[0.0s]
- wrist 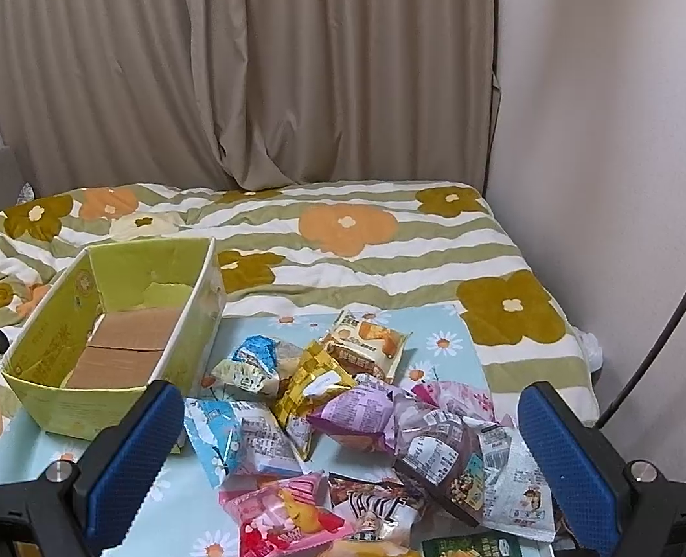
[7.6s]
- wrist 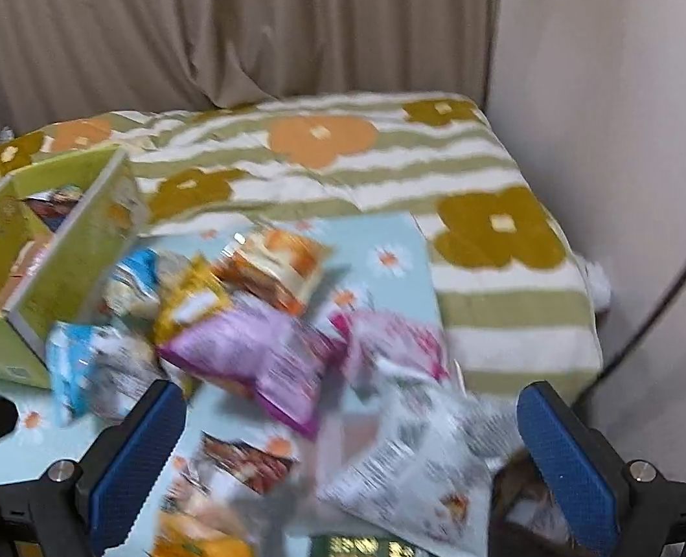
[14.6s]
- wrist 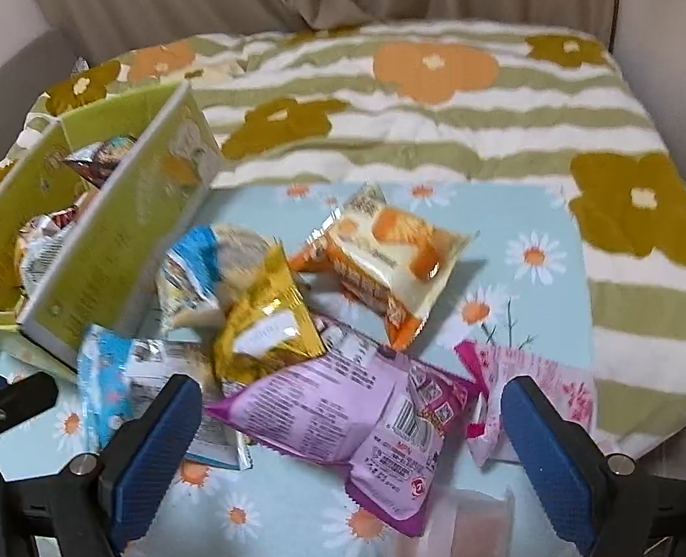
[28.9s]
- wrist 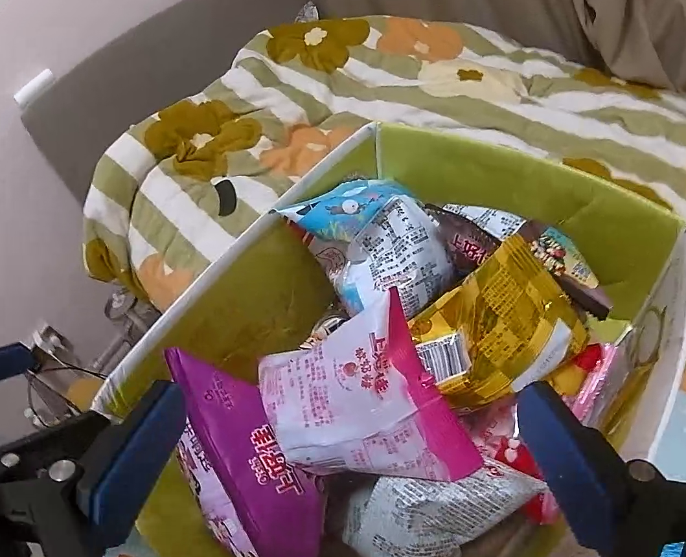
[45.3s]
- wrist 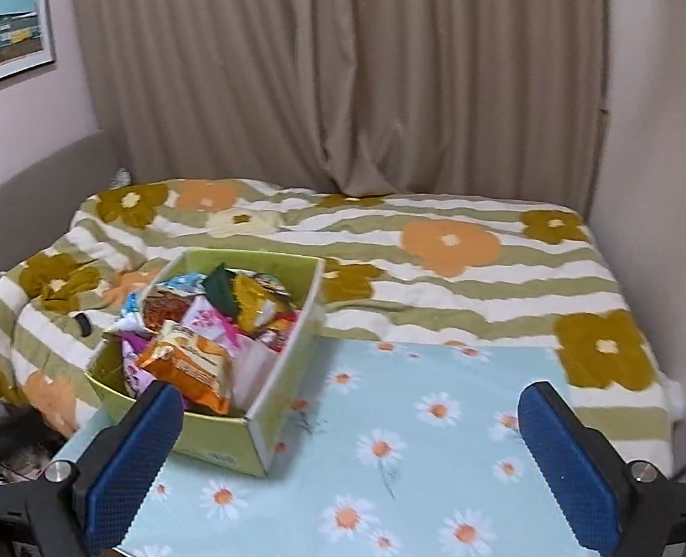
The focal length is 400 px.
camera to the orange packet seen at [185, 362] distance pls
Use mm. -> ~402 mm.
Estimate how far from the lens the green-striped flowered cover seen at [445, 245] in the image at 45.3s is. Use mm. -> ~1099 mm.
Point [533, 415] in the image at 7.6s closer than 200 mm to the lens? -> Yes.
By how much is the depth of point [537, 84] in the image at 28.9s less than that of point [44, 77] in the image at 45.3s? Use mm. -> 337 mm.
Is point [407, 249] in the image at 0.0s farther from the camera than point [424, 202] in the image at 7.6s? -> Yes.
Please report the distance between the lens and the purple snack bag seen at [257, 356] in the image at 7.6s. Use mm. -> ~269 mm.
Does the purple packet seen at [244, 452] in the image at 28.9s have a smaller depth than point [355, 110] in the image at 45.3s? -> Yes.
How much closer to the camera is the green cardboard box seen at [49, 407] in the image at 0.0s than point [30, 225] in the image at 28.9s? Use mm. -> 541 mm.
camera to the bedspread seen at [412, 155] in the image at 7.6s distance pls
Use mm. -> ~926 mm.
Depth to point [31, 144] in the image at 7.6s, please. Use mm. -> ~1037 mm.
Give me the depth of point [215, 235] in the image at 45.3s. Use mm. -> ~1246 mm.
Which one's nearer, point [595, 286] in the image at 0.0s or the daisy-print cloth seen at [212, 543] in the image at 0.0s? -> The daisy-print cloth seen at [212, 543] in the image at 0.0s.
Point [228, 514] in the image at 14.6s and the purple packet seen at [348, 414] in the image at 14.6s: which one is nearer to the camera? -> The purple packet seen at [348, 414] in the image at 14.6s.
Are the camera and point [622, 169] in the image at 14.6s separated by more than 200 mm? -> Yes.
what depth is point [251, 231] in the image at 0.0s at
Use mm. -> ~1176 mm.
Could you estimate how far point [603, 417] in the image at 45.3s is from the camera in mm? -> ~611 mm.
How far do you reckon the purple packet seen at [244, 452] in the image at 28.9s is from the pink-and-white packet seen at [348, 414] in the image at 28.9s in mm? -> ~53 mm.
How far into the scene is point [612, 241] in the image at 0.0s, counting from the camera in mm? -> ~783 mm.
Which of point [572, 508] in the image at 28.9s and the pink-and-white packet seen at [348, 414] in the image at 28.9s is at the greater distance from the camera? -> The pink-and-white packet seen at [348, 414] in the image at 28.9s.
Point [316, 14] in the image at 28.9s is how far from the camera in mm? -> ~1234 mm.
